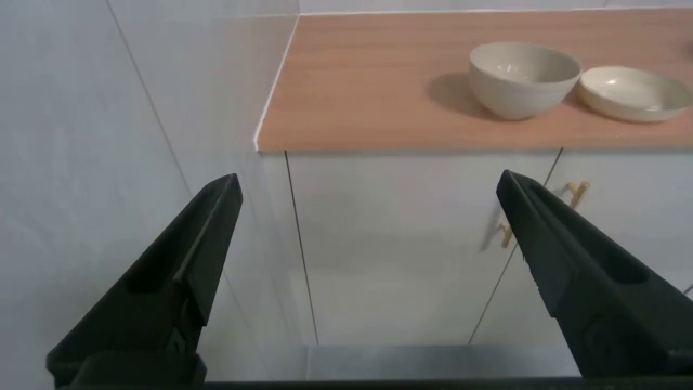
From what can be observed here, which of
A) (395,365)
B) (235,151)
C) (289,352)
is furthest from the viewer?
(395,365)

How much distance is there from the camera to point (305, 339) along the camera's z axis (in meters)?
0.868

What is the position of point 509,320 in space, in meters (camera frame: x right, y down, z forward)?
(0.385, 0.288, 0.819)

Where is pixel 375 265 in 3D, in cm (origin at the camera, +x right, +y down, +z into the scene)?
(5.6, 12.7, 65.6)

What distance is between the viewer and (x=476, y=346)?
1.018 metres

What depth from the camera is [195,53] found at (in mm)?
292

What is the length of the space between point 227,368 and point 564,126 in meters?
0.514

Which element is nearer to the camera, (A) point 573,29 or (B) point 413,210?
(B) point 413,210

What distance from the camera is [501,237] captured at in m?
0.608

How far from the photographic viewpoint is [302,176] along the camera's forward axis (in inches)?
19.70

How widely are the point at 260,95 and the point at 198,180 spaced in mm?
214

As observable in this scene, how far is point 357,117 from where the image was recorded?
48.5 centimetres

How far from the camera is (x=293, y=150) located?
0.453 metres

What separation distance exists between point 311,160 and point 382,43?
0.386 m

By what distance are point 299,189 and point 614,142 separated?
425 millimetres

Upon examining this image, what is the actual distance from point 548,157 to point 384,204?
237mm

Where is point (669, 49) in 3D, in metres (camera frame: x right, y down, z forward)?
(0.672, -0.305, 0.720)

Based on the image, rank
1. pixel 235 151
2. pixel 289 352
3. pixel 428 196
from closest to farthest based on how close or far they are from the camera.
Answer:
pixel 235 151 → pixel 428 196 → pixel 289 352

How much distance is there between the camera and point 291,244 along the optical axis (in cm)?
60.7

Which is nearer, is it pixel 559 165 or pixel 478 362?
pixel 559 165

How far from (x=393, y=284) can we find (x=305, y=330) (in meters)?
0.273

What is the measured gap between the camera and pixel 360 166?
490 mm

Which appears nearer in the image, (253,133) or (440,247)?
(253,133)
